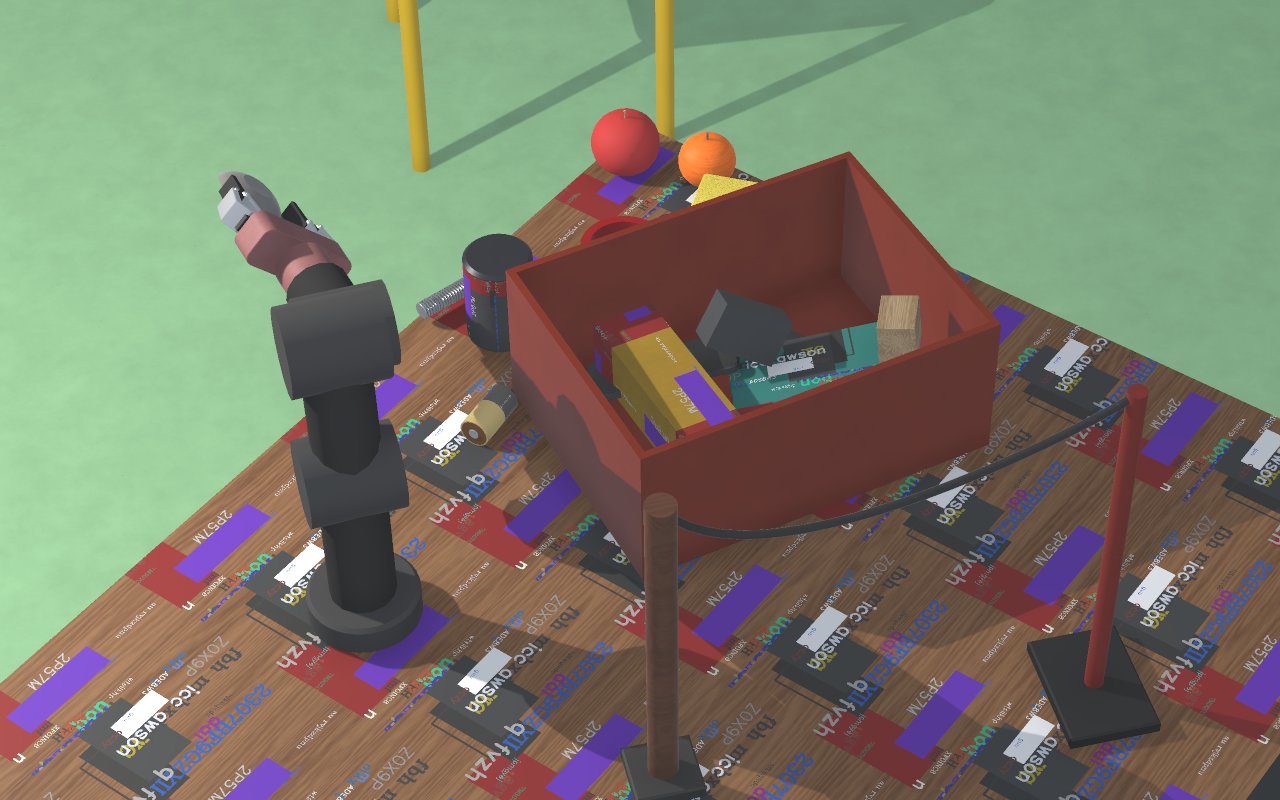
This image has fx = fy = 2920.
Depth reading at the battery near 489,415?
1) 1.82 metres 2) 3.00 metres 3) 0.67 metres 4) 1.10 metres
2
Guess how far the block near 744,327 is from the lens.
1) 1.59 metres 2) 2.94 metres
2
Which of point 711,74 and the box near 657,376 is at the front, depth-wise?
1) point 711,74 2) the box near 657,376
2
What's the depth to the can near 490,287?
1) 5.77 metres 2) 3.04 metres 3) 0.84 metres 4) 1.60 metres
2
